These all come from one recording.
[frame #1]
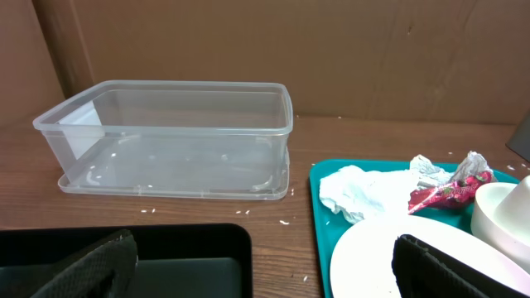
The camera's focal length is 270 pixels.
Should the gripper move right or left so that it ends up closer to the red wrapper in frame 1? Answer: Right
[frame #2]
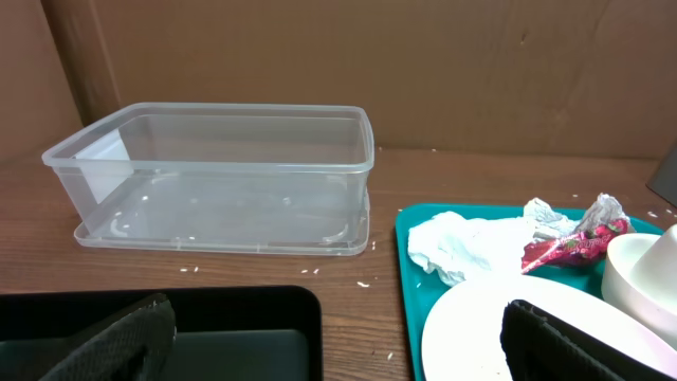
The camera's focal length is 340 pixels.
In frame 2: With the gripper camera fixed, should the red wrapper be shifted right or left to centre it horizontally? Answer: Left
